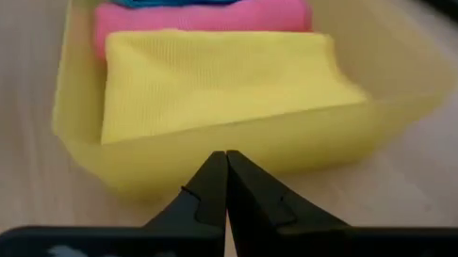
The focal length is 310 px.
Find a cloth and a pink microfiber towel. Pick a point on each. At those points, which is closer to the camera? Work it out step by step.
Cloth: at (194, 79), depth ≈ 17.6 cm
Pink microfiber towel: at (275, 11), depth ≈ 21.0 cm
Depths: 17.6 < 21.0
Closer to the camera: cloth
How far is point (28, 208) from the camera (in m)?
0.165
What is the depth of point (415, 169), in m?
0.183
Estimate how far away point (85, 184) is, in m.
0.175
